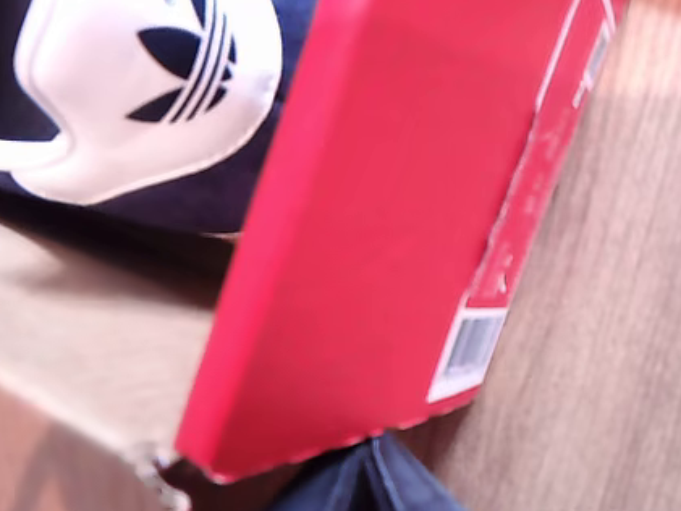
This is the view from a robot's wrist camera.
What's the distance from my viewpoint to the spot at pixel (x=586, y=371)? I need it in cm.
17.3 cm

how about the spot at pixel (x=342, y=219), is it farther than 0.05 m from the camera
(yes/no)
Yes

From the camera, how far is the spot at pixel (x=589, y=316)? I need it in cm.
17.4 cm

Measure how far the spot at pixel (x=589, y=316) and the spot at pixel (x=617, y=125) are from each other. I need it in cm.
4.6 cm

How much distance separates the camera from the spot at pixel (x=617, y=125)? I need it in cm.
17.6 cm

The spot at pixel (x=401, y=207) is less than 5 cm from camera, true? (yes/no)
No

